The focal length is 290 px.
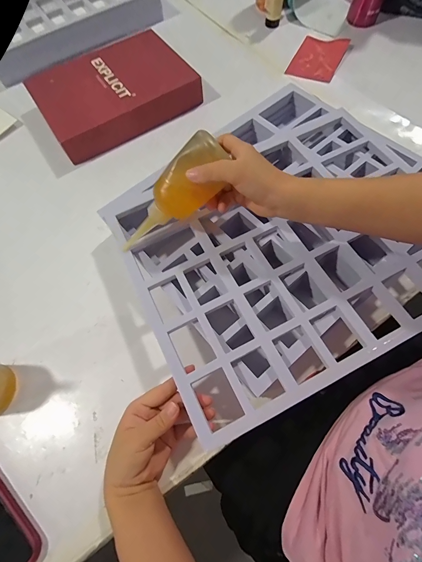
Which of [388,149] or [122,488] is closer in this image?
[122,488]

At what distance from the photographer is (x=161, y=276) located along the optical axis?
0.376m

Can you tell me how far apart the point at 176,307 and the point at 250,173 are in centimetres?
17.9

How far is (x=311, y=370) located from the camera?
373 millimetres

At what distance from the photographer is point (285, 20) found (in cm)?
69.9

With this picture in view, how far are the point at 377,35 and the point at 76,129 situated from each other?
2.288ft

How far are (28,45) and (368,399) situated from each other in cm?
96.6

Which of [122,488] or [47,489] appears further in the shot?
[47,489]

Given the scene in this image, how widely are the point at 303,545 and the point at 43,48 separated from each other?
1043 mm

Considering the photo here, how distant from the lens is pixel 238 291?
0.352 meters

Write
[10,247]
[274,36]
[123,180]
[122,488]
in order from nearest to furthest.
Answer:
[122,488], [10,247], [123,180], [274,36]

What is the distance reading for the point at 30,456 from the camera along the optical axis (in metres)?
0.353

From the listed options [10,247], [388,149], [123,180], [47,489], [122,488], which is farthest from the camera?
[123,180]

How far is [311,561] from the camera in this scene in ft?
1.039

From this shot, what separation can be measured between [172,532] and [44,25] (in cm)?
97.1

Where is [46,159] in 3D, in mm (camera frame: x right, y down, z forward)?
(-324, -240, 564)

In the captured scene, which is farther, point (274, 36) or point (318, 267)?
point (274, 36)

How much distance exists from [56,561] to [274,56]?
951mm

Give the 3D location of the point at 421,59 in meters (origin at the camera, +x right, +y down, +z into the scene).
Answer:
(0.441, -0.465, 0.598)

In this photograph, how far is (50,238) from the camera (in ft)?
1.726

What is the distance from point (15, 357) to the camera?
1.354ft

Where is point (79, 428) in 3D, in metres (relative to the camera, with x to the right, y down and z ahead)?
(-0.167, 0.188, 0.363)

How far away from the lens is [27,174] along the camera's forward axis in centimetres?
55.8
